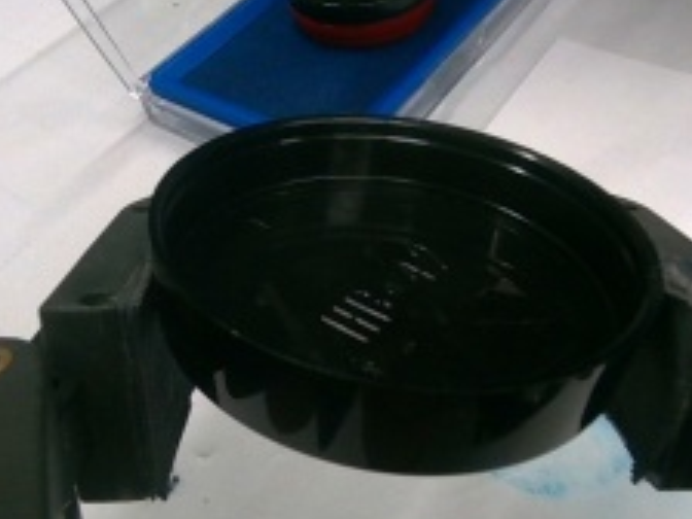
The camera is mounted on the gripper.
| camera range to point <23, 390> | 6.9 cm |
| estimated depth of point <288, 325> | 10.0 cm |
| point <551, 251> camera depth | 11.3 cm |
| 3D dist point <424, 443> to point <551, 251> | 5.3 cm |
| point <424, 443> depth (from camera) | 7.2 cm |
